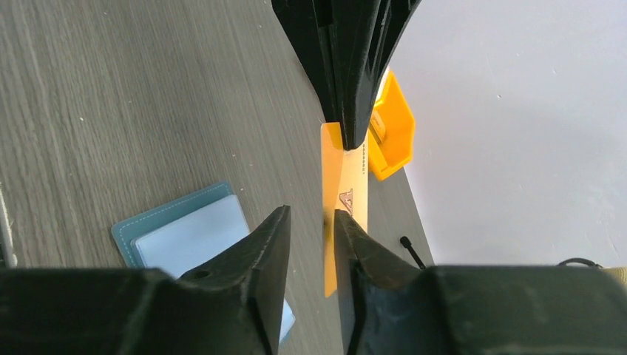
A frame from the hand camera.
The light-blue card holder @ (175, 237) sits 12.4 cm from the gripper's fingertips.
In the gripper's forward direction, the gap from the tips to the gold card measures 2.4 cm.
To be in line with the gold card, the fingertips should slide 1.8 cm to the right.
